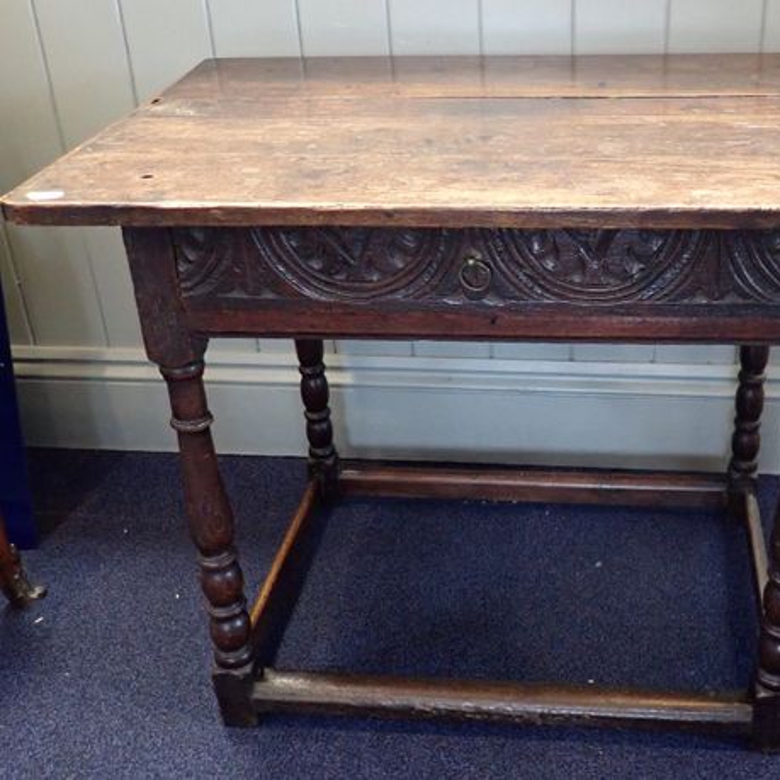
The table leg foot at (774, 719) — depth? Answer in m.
1.97 m.

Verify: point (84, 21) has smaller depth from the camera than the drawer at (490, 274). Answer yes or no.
No.

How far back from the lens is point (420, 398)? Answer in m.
2.52 m.

